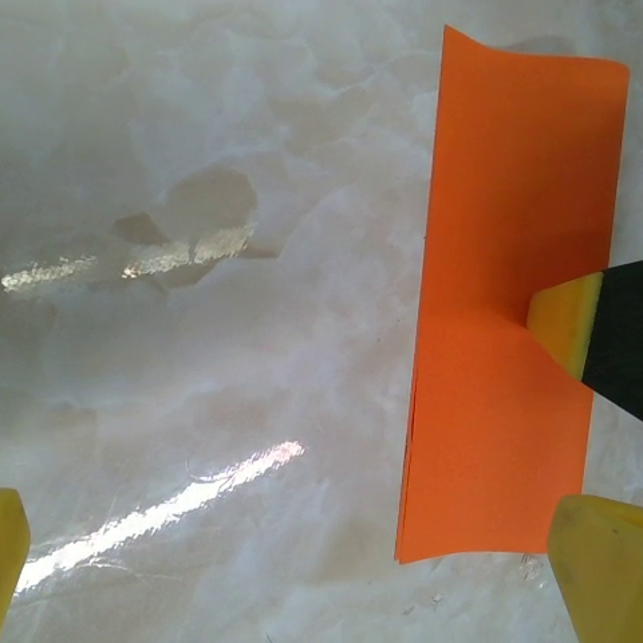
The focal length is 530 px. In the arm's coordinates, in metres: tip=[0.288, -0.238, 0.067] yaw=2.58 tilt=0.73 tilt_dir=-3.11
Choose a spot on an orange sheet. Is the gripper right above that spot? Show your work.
Orange sheet: pixel (529, 127)
Where the gripper would land: (167, 446)
Offset right in the image ≈ 0.154 m
Offset up in the image ≈ 0.106 m
Image right, in the arm's axes = (cos(yaw), sin(yaw)) = (cos(2.58), sin(2.58)) = (-0.846, 0.533)
Image up, in the arm's axes = (-sin(yaw), cos(yaw)) = (-0.533, -0.846)
Move = offset right × image right + offset up × image up = 0.154 × (-0.846, 0.533) + 0.106 × (-0.533, -0.846) = (-0.187, -0.008) m
New position = tip + move = (0.288, -0.238) + (-0.187, -0.008) = (0.101, -0.246) m
Length of the move = √((-0.187)² + (-0.008)²) = 0.187 m
Lined up (within 0.02 m)? 0.187 ≥ 0.02, so no
